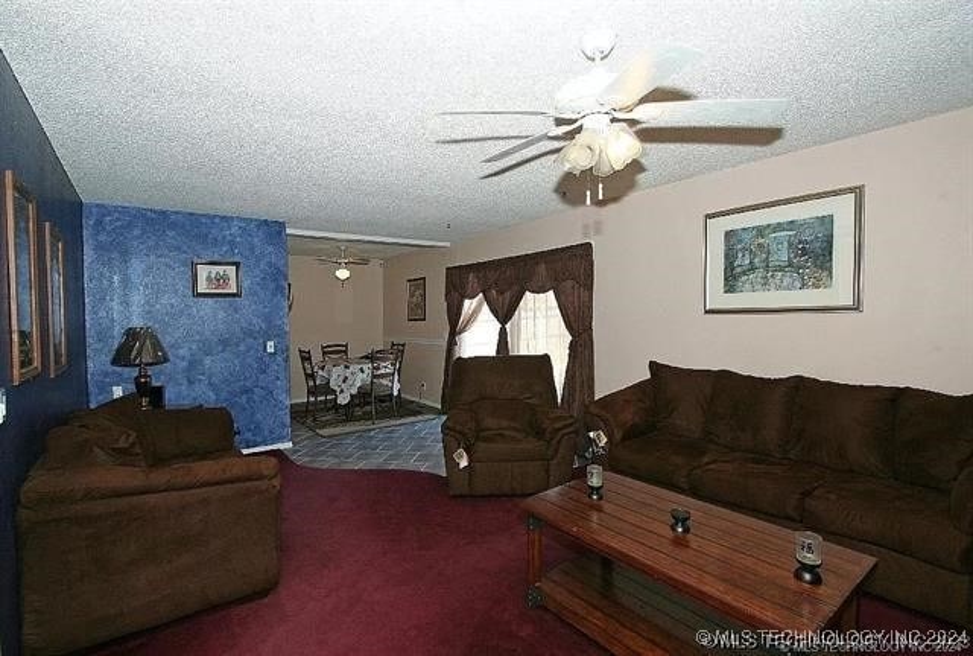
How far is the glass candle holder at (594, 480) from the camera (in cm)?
249.4
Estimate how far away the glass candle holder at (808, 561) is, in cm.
167.4
